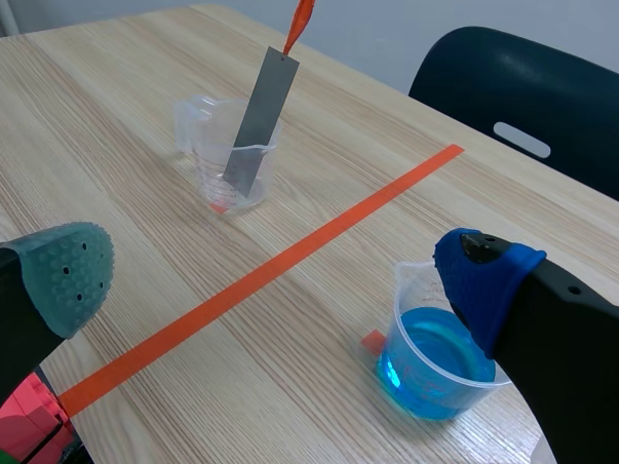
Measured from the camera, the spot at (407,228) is 0.44 m away.
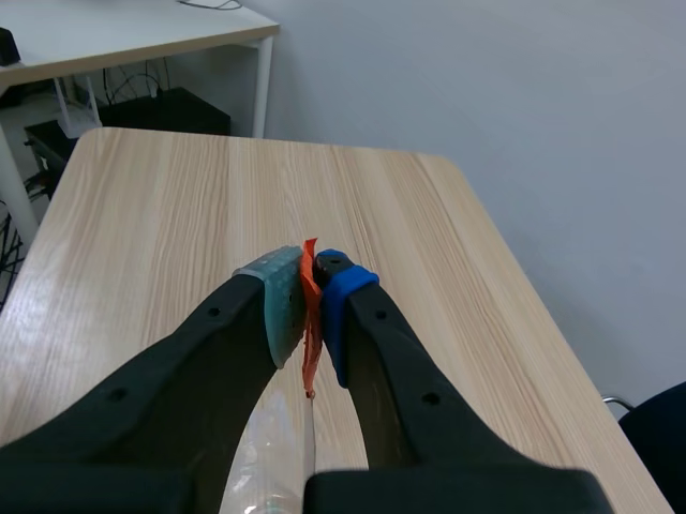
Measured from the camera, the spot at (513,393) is 0.44 m away.
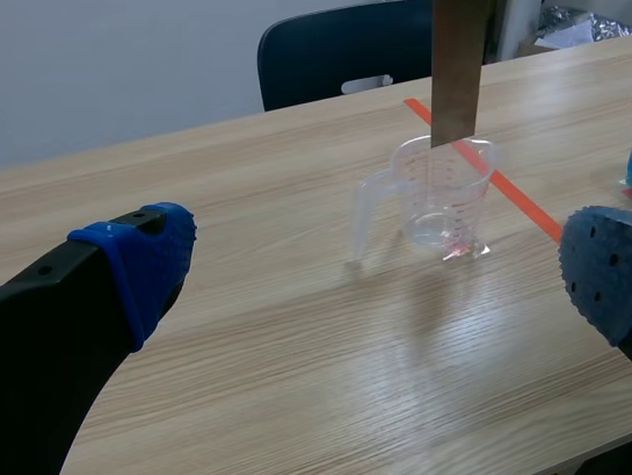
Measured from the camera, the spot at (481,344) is 0.35 m away.
